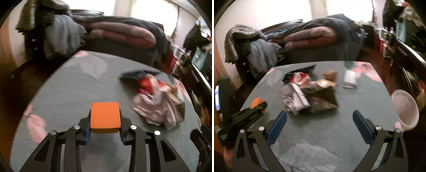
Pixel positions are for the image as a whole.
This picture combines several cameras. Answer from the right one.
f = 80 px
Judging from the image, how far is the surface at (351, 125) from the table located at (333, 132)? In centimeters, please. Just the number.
4.1
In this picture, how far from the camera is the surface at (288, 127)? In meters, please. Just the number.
0.169
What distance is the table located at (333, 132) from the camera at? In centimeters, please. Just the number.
15.1
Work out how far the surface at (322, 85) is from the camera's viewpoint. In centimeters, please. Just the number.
22.3
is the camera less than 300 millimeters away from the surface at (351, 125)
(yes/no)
Yes.
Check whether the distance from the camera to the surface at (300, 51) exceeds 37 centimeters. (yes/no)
Yes.
